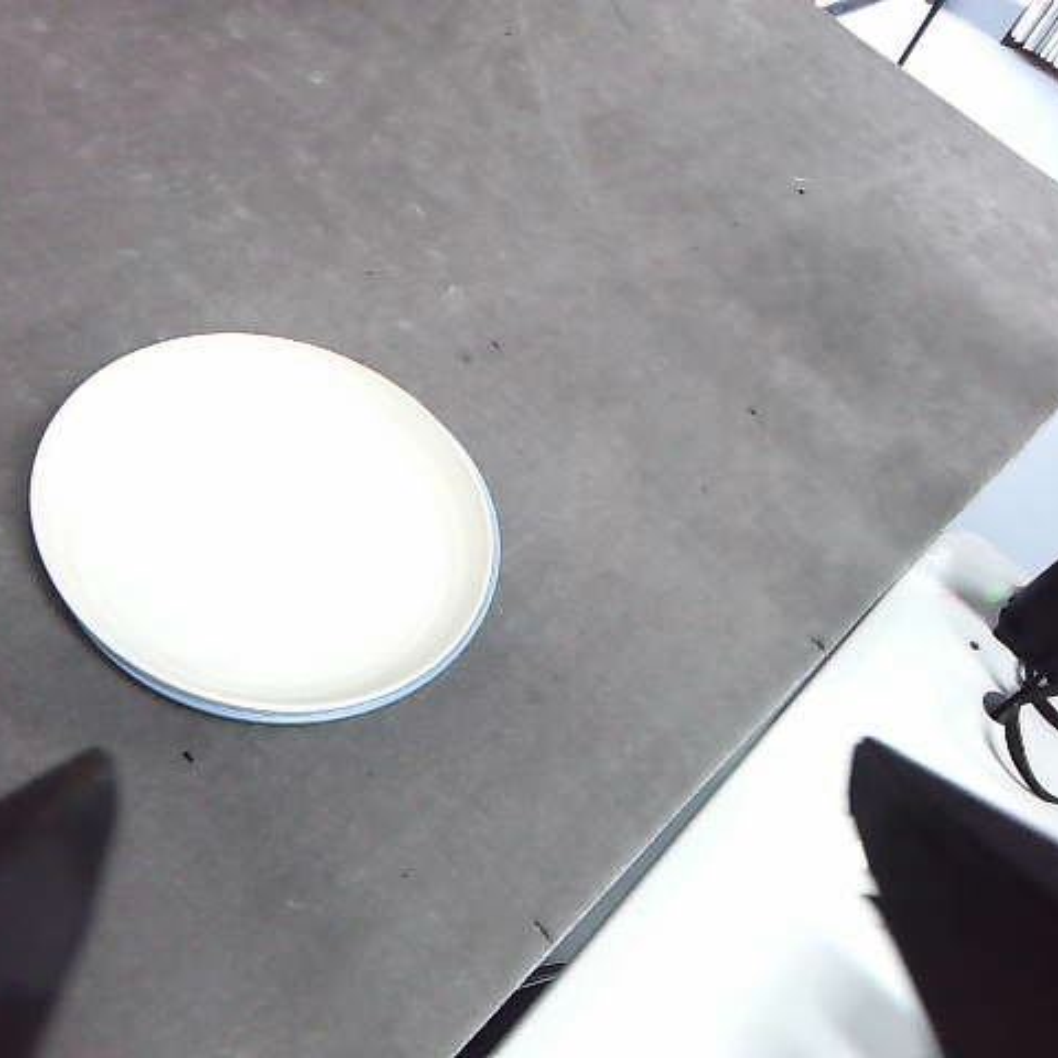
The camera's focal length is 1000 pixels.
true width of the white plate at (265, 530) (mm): 213
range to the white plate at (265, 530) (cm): 46.9
